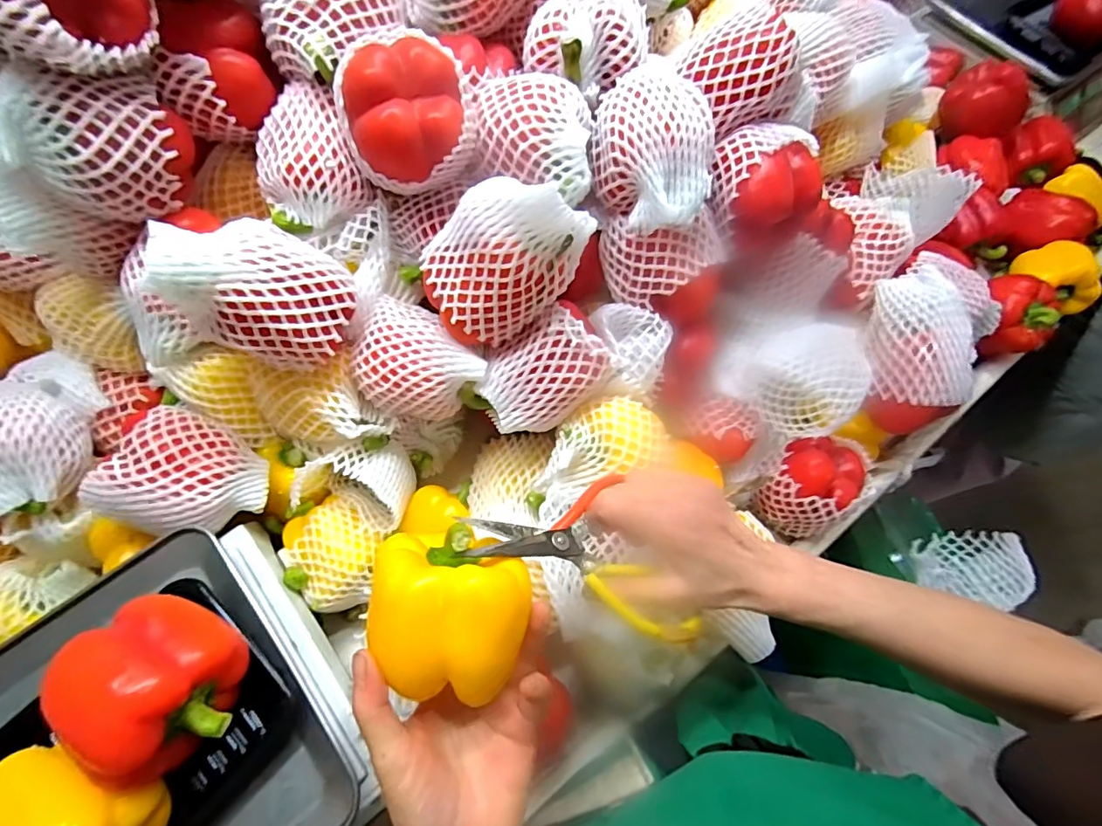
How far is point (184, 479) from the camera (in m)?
0.359
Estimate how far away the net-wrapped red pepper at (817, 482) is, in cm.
46.9
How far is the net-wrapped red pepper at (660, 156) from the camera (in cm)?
37.0
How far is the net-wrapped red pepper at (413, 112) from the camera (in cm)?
35.0
